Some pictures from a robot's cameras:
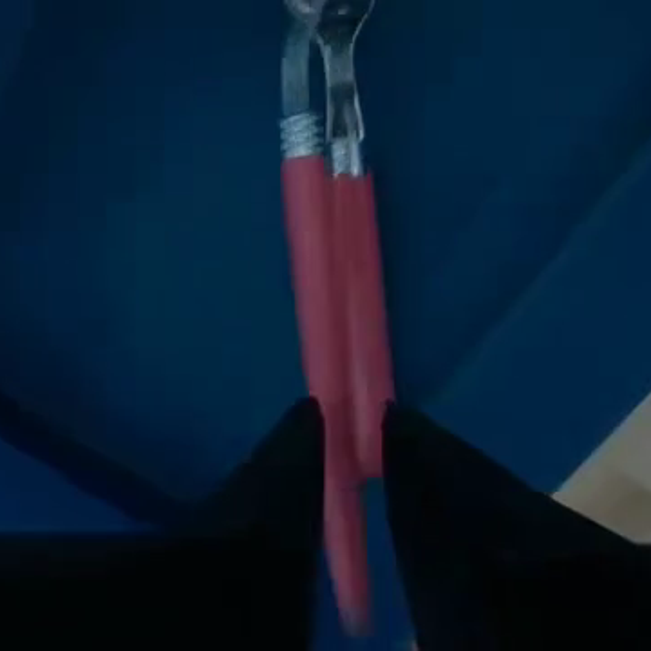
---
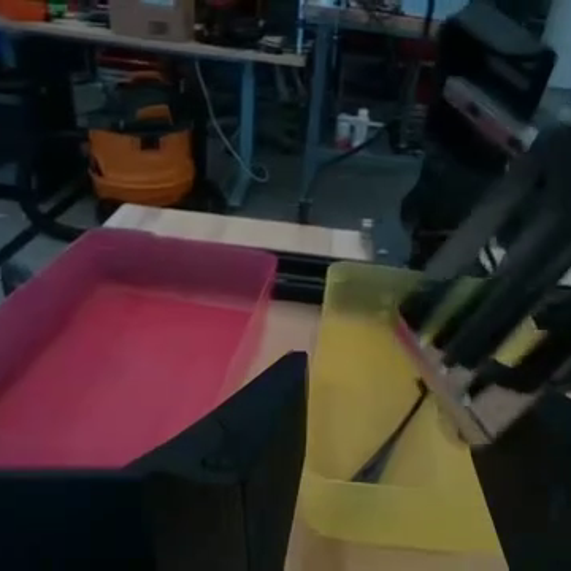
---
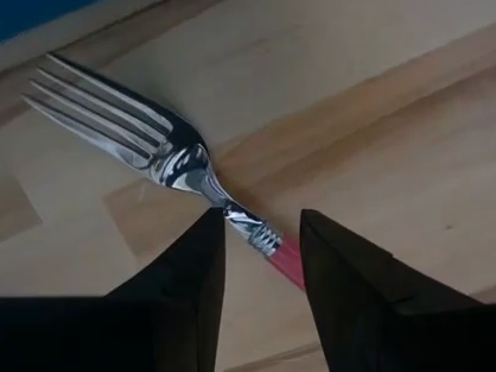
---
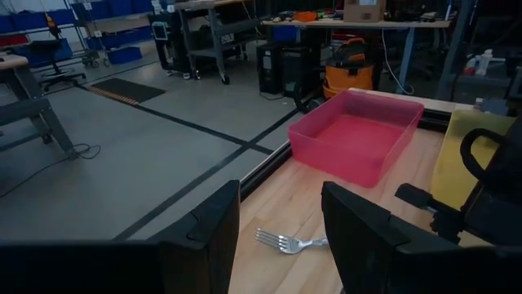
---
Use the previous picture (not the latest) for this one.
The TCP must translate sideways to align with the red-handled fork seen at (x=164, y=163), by 3.7 cm to the left.
